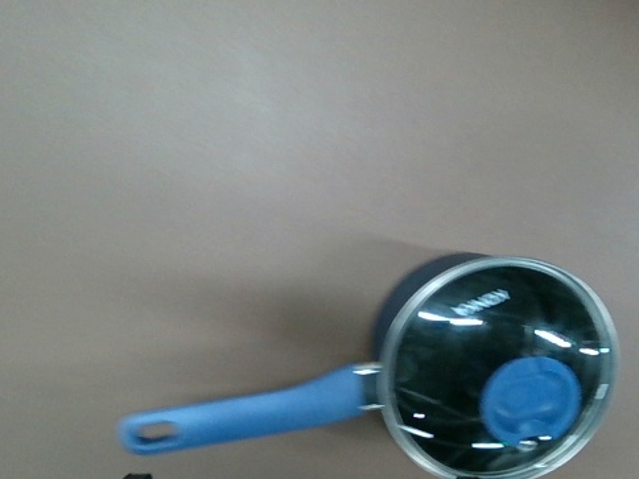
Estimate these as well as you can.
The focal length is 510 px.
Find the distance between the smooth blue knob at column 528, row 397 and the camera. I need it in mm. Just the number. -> 324
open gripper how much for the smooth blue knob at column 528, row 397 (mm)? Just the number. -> 68
